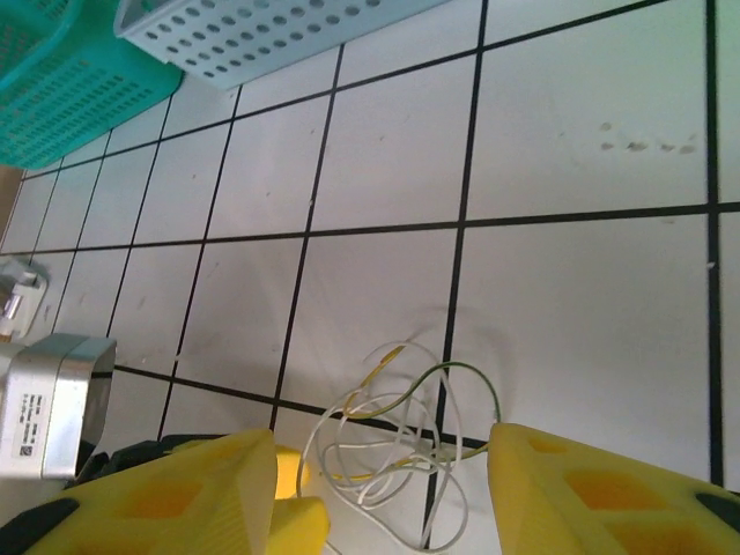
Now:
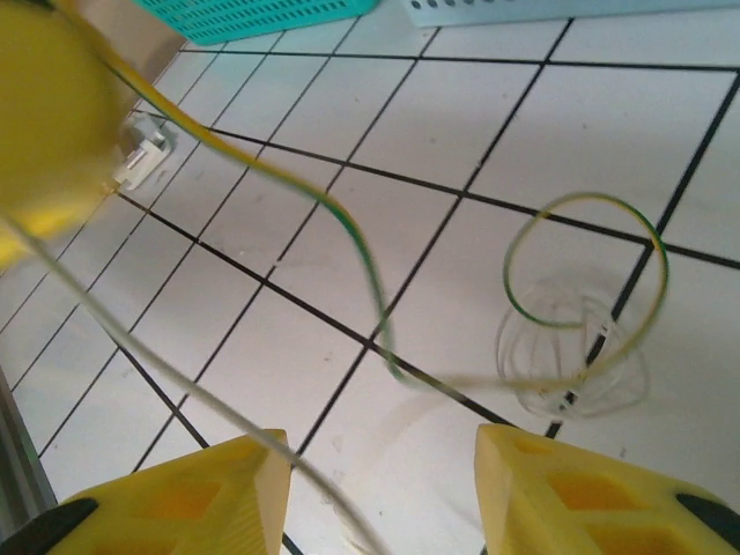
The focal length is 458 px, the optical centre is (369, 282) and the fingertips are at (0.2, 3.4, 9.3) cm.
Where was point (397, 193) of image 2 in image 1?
[255, 253]
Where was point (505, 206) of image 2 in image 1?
[343, 233]
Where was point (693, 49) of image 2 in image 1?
[439, 43]
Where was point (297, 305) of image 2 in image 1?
[208, 390]
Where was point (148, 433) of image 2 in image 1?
out of view
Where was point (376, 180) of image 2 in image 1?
[234, 248]
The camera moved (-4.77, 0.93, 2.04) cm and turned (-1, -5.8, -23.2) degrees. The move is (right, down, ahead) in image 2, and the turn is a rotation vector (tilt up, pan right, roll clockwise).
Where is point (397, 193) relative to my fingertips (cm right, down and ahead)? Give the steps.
Same point in image 1: (255, 253)
Lens distortion: small
Corrected for the turn = (255, 253) rotated by (1, 5.8, 23.2) degrees = (324, 213)
Disparity in x = 324 - 397 = -73 px
Pixels from centre = 324 - 369 = -45 px
Depth = (focal length * move right - pixels from centre * move ahead) / disparity = (458 * (-4.77) - (-45) * 2.04) / (-73) = (-2184.66 - (-91.8)) / (-73) = -2092.86 / (-73) = 28.7 cm
Right of the camera = (x - centre x) * depth / focal length = (397 - 369) * 28.7 / 458 = 1.8 cm
Down from the camera = (y - centre y) * depth / focal length = (193 - 282) * 28.7 / 458 = -5.6 cm
Offset = (right, down, depth) - fingertips = (1.8, -5.6, 28.7) - (0.2, 3.4, 9.3) = (1.6, -9.0, 19.4) cm
Would closing now pinch that exact spot? no
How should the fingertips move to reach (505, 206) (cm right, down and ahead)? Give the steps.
Same point in image 1: (343, 233)
Lens distortion: small
Corrected for the turn = (343, 233) rotated by (1, 5.8, 23.2) degrees = (411, 228)
Disparity in x = 411 - 505 = -94 px
Pixels from centre = 411 - 369 = 42 px
Depth = (focal length * move right - pixels from centre * move ahead) / disparity = (458 * (-4.77) - 42 * 2.04) / (-94) = (-2184.66 - 85.68) / (-94) = -2270.34 / (-94) = 24.2 cm
Right of the camera = (x - centre x) * depth / focal length = (505 - 369) * 24.2 / 458 = 7.2 cm
Down from the camera = (y - centre y) * depth / focal length = (206 - 282) * 24.2 / 458 = -4.0 cm
Offset = (right, down, depth) - fingertips = (7.2, -4.0, 24.2) - (0.2, 3.4, 9.3) = (7.0, -7.4, 14.9) cm
Would closing now pinch that exact spot? no
